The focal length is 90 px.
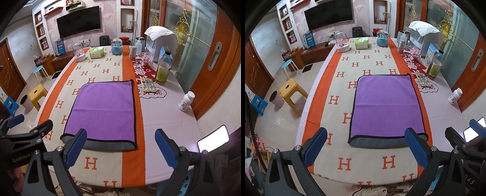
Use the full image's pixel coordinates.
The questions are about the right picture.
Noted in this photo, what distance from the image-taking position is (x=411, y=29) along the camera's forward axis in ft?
1.814

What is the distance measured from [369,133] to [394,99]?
0.585ft

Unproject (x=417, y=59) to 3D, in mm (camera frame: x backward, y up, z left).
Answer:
(-541, 311, -385)

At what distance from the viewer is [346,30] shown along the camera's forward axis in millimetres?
1637

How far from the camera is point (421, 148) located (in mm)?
65

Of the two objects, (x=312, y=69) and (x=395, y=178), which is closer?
(x=395, y=178)

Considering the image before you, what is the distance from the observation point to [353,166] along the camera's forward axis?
0.835 ft

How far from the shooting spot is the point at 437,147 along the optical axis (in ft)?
0.840

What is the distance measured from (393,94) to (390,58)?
312 mm

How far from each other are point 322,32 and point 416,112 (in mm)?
2472

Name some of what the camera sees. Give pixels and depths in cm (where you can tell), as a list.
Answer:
- H-patterned cloth (341,84): 45.2 cm
- glass dome (342,43)
- purple towel (386,105): 37.0 cm

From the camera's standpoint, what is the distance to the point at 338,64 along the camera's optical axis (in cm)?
55.4

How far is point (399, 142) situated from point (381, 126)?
0.089 metres

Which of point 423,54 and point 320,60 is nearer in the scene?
point 423,54

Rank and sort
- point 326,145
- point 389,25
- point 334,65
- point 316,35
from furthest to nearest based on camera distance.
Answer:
point 316,35, point 389,25, point 334,65, point 326,145

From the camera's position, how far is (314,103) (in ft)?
1.312

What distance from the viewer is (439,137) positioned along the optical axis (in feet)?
0.910

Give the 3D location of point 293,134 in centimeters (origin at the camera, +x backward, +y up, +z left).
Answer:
(-104.2, -49.2, 110.2)
